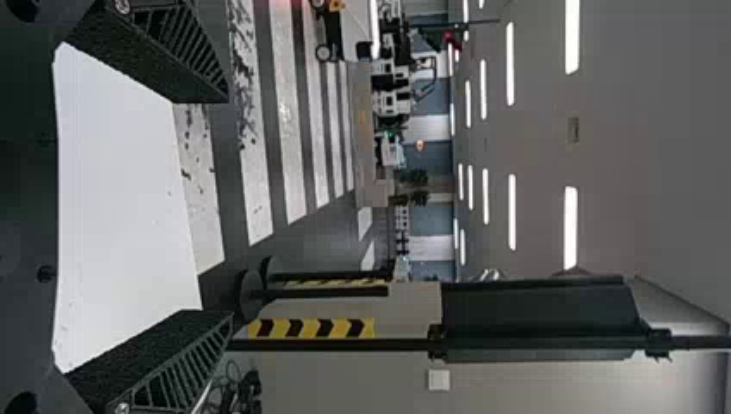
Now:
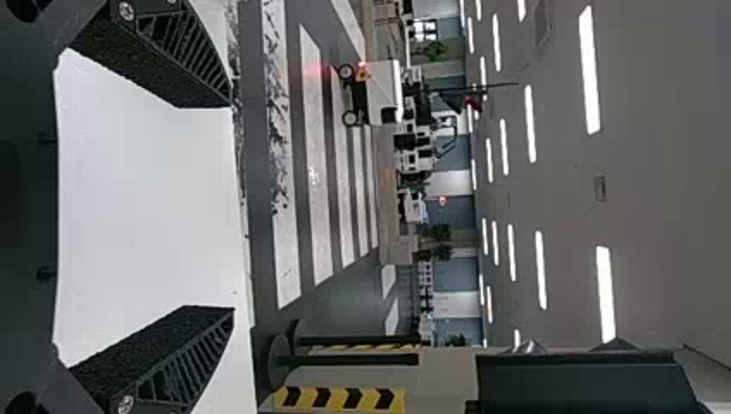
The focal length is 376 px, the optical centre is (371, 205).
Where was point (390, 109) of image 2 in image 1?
[365, 43]
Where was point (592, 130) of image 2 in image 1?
[570, 69]
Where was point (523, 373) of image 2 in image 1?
[483, 298]
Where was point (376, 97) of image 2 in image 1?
[351, 30]
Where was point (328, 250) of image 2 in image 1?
[301, 190]
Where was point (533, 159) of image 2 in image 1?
[511, 101]
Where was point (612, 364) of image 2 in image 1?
[566, 288]
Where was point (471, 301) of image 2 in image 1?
[445, 244]
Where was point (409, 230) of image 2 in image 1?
[386, 174]
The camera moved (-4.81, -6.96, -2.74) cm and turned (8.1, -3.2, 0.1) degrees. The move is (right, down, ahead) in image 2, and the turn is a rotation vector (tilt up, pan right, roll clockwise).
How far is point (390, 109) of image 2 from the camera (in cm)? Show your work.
Same point in image 1: (365, 43)
Lens distortion: small
Corrected for the turn = (365, 43) rotated by (-8.1, 3.2, -0.1) degrees = (386, 103)
Parallax in y = 103 − 109 = -6 px, too small to triangulate
Estimated depth ≈ 438.1 cm
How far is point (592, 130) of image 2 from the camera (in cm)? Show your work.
Same point in image 1: (570, 69)
Lens distortion: small
Corrected for the turn = (570, 69) rotated by (-8.1, 3.2, -0.1) degrees = (589, 123)
Parallax in y = 123 − 130 = -7 px, too small to triangulate
Estimated depth ≈ 381.2 cm
